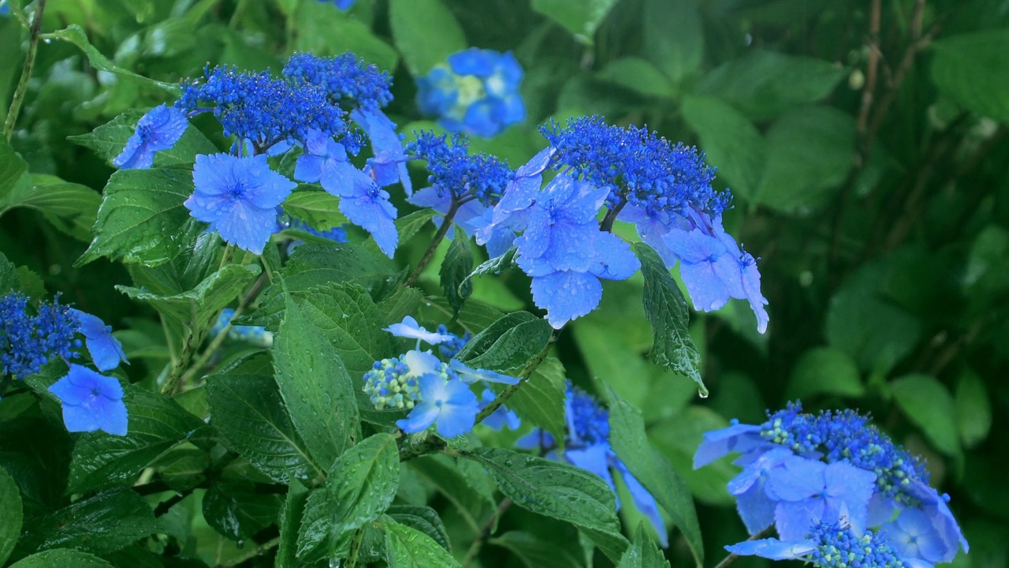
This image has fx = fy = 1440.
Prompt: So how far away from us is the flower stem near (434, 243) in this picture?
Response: 58.6 centimeters

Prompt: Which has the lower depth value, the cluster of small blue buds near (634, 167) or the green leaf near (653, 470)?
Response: the cluster of small blue buds

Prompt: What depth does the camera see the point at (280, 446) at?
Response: 55.4 centimeters

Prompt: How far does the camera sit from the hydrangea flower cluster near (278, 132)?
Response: 54.6 centimeters

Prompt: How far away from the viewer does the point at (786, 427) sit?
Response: 64.6 centimeters

